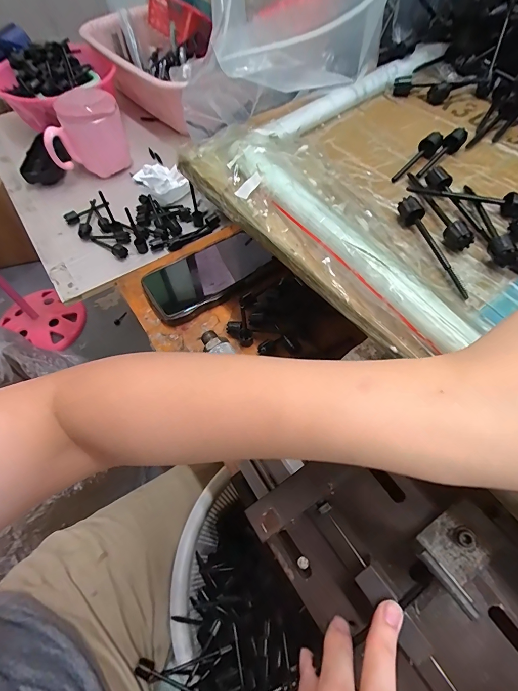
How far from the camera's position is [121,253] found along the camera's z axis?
43.5 centimetres

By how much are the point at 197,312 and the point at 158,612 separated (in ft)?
1.112

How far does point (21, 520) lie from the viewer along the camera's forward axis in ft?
1.808

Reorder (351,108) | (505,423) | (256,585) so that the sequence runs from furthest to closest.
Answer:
1. (256,585)
2. (351,108)
3. (505,423)

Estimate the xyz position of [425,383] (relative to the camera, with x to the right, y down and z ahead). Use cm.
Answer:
(6.4, 1.5, 13.2)

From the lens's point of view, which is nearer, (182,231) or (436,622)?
(436,622)

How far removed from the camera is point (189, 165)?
0.315 m

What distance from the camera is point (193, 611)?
0.409 meters

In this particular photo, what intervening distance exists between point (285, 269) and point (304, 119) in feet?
0.490

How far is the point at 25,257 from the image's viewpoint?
145.4 cm

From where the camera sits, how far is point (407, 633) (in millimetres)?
199

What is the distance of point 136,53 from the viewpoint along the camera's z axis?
63.6 cm

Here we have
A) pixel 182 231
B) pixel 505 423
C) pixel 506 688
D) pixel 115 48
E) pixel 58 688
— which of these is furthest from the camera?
pixel 115 48

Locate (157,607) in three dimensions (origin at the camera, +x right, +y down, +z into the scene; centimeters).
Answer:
(-11.4, 29.3, 38.7)

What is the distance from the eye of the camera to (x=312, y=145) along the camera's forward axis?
1.012 feet

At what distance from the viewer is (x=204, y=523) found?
46.2cm

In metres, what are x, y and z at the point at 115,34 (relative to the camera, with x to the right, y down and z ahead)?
(-0.259, -0.562, 0.624)

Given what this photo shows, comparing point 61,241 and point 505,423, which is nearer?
point 505,423

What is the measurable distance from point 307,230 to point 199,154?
141 millimetres

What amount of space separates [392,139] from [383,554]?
0.340 m

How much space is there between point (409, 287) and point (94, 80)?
0.589 meters

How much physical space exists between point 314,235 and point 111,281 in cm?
28.1
